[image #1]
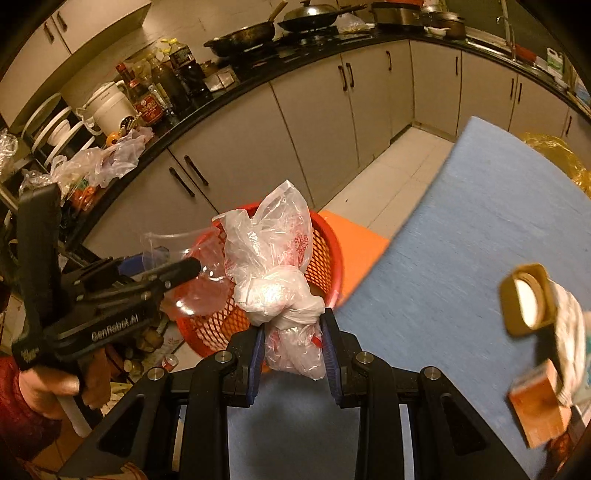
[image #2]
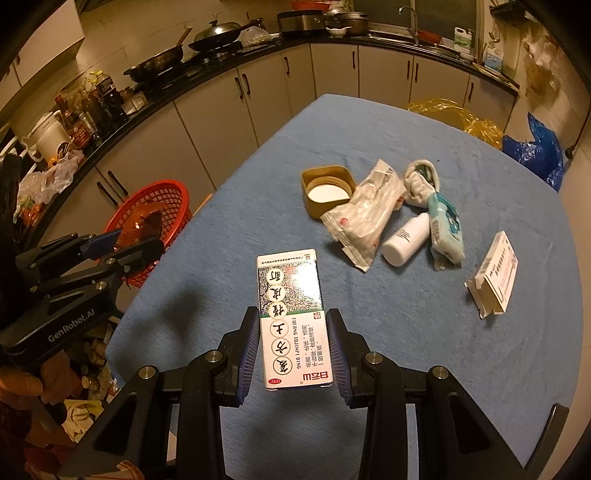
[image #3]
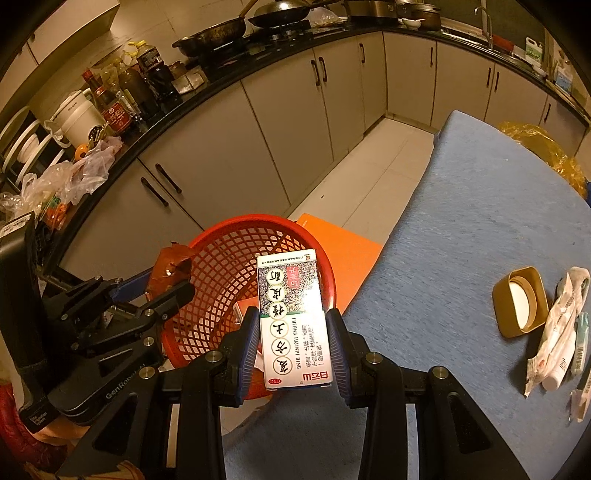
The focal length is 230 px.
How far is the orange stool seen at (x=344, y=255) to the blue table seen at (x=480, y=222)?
~25.5cm
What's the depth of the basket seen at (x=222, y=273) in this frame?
~32.5cm
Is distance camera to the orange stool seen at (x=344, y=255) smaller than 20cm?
No
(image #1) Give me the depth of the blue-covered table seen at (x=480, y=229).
~19.1cm
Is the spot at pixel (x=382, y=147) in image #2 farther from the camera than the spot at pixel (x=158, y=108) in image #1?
No
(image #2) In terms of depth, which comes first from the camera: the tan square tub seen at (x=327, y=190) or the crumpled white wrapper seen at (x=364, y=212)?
The crumpled white wrapper
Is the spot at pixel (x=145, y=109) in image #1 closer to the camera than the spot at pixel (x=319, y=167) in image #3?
Yes
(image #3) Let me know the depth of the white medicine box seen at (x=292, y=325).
~11.3cm
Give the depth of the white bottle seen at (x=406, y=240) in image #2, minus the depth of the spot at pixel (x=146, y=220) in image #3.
-37.1cm
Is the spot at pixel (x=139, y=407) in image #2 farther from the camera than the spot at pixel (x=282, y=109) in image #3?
No
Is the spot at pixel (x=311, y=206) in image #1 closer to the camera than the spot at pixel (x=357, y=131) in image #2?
No
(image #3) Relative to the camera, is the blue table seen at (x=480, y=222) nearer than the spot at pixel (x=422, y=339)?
No
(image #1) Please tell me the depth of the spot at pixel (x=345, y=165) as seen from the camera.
~112.8cm
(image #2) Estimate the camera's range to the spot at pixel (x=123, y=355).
~21.0cm
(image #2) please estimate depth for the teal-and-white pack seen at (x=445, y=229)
~20.1cm
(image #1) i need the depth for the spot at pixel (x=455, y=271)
~18.2cm
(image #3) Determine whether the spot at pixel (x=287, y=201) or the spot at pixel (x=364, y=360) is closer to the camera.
The spot at pixel (x=364, y=360)
